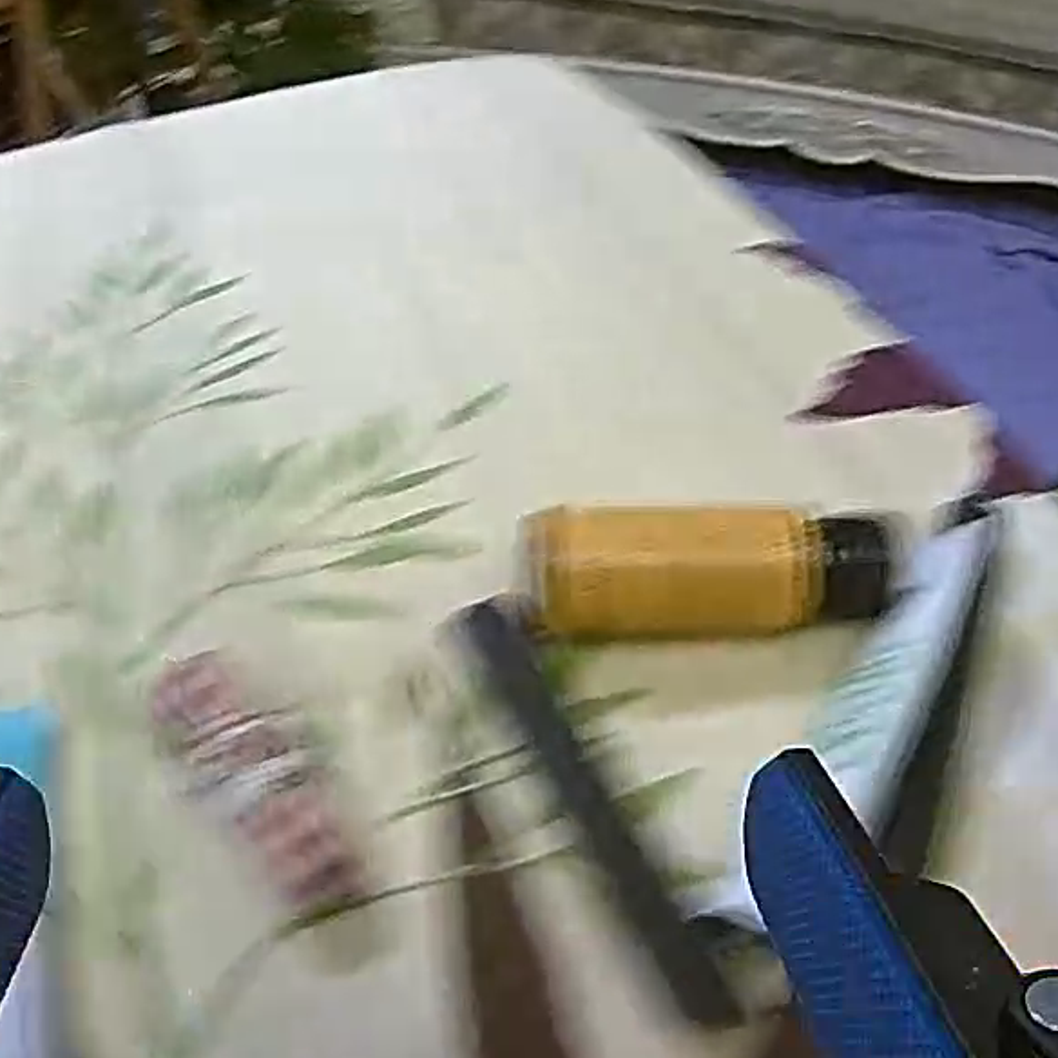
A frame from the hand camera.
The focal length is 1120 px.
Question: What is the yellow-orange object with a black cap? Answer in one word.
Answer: Bottle

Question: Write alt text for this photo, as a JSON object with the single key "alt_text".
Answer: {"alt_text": "Blurry view past blue gripper fingers of a yellow-orange container with a black end, a dark stick and other small items on a pale surface printed with green leaves."}

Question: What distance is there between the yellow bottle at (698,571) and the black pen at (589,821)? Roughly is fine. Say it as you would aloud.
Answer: five centimetres

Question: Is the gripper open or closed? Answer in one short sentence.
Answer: The gripper is open.

